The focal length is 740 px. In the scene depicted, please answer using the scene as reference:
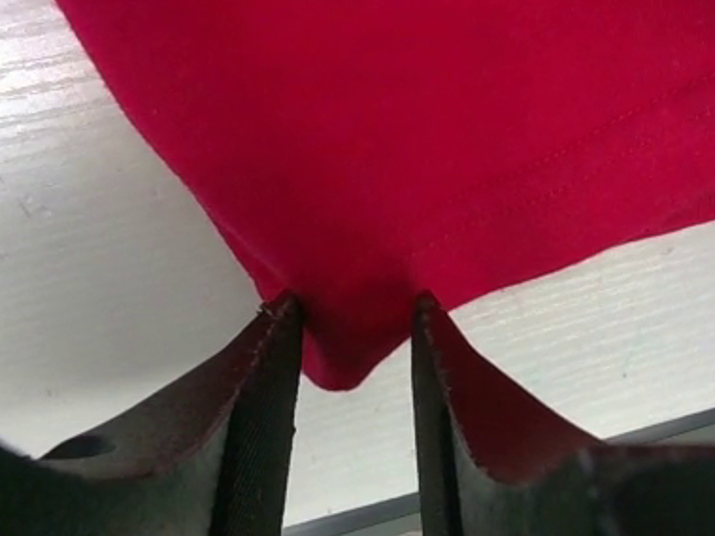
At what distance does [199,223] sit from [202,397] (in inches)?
2.41

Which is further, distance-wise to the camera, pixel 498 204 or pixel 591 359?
pixel 591 359

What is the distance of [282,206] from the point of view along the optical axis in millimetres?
144

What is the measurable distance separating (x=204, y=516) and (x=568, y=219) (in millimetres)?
101

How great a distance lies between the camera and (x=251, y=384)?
100 millimetres

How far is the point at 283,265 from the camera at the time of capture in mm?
150

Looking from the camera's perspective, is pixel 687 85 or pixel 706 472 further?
pixel 687 85

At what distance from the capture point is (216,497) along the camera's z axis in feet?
0.262

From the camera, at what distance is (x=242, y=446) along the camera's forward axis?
3.67 inches

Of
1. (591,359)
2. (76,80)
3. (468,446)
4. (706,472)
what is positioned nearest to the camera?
(706,472)

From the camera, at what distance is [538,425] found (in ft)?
0.276

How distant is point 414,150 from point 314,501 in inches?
4.07

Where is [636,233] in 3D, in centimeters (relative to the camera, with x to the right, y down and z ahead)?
(6.0, -0.8, 15.5)

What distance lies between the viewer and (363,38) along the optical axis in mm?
131

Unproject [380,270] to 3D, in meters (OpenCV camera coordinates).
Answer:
(0.005, 0.000, 0.151)

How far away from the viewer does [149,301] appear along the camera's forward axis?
0.518ft

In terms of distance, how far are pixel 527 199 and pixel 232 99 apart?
61 mm

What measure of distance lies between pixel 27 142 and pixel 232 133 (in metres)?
0.038

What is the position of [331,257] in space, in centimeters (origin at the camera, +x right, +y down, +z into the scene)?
(-0.5, -0.2, 14.9)

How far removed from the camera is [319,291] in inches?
5.99

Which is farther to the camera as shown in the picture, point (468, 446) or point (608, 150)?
point (608, 150)

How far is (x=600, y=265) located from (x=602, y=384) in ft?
0.123

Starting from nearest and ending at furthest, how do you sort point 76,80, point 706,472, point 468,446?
point 706,472 < point 468,446 < point 76,80
